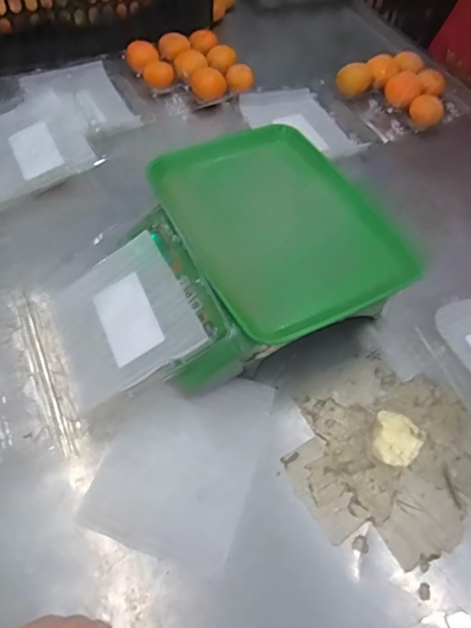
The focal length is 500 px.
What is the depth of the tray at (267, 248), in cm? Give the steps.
Edge pixels: (216, 138), (342, 320)
Real size ≈ 26.1 cm
Apparent size = √((342 - 216)² + (320 - 138)²) = 221 px
Depth = focal length · real size / apparent size = 500 · 26.1 / 221 = 59.0 cm
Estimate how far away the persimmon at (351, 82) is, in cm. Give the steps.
Edge pixels: (335, 79), (373, 79)
Real size ≈ 6.9 cm
Apparent size = 373 - 335 = 38 px
Depth = focal length · real size / apparent size = 500 · 6.9 / 38 = 90.8 cm
